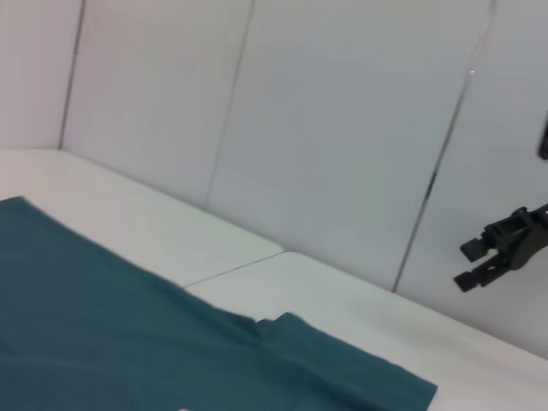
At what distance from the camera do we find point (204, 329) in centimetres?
55.7

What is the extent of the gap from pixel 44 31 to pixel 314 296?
2.432 feet

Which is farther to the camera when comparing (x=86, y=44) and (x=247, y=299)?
(x=86, y=44)

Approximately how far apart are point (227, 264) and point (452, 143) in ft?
1.254

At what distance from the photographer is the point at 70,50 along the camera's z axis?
108.8 centimetres

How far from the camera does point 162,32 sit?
3.311 ft

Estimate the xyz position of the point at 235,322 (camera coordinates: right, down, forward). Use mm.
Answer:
(-37, 127, 581)

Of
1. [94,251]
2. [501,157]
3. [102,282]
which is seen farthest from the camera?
[501,157]

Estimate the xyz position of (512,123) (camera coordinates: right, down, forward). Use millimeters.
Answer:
(346, -121, 748)

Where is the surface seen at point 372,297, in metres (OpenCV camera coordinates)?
(0.158, 0.136, 0.800)

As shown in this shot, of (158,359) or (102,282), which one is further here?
(102,282)

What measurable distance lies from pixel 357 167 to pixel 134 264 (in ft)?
1.300

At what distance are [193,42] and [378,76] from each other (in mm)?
362

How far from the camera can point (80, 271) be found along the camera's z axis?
0.614 m

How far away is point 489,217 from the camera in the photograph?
776mm

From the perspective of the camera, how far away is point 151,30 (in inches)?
40.15

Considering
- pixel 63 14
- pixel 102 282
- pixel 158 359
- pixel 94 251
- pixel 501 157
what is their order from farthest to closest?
pixel 63 14 > pixel 501 157 > pixel 94 251 > pixel 102 282 > pixel 158 359

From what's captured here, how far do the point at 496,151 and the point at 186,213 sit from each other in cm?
52.9

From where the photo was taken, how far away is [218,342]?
21.18 inches

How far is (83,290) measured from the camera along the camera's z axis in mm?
571

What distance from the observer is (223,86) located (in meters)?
0.962

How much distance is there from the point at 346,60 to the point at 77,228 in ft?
1.607

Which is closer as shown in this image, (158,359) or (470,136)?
(158,359)
